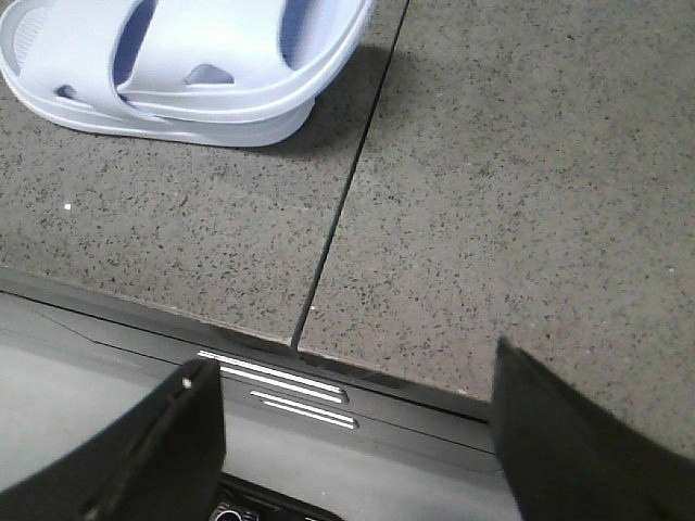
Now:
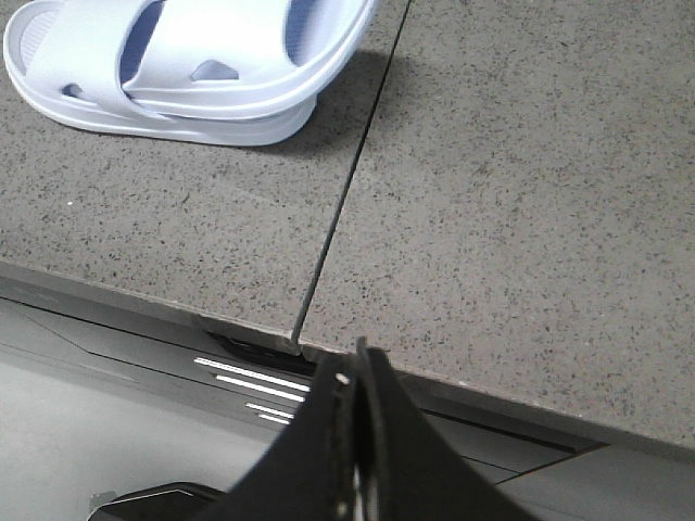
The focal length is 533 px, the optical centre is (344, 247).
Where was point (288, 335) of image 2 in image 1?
[287, 342]
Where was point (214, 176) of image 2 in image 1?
[212, 178]
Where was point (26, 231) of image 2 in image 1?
[25, 236]
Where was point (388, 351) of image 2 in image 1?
[387, 358]
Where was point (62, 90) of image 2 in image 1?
[56, 91]
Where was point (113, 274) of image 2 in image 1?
[112, 279]
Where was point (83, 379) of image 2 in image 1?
[90, 363]
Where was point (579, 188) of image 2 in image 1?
[583, 190]
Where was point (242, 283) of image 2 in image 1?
[241, 289]
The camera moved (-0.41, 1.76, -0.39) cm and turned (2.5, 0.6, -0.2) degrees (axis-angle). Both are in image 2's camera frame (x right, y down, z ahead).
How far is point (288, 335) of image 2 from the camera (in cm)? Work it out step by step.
Same point in image 1: (287, 342)
Lens distortion: small
Without the rotation = (287, 342) rotated by (-2.5, -0.6, 0.2) degrees = (280, 366)
Parallax in y = 366 - 335 = 31 px
Pixels from centre = 366 - 247 = 119 px
Depth = (focal length · move down - pixels from centre · move ahead) / parallax = (533 · 1.76 - 119 · (-0.39)) / 31 = (938.08 - (-46.41)) / 31 = 984.49 / 31 = 31.8 cm
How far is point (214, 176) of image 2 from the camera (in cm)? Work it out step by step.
Same point in image 1: (212, 178)
Lens distortion: small
Without the rotation = (212, 178) rotated by (-2.5, -0.6, 0.2) degrees = (207, 201)
Parallax in y = 201 - 176 = 25 px
Pixels from centre = 201 - 247 = -46 px
Depth = (focal length · move down - pixels from centre · move ahead) / parallax = (533 · 1.76 - (-46) · (-0.39)) / 25 = (938.08 - 17.94) / 25 = 920.14 / 25 = 36.8 cm
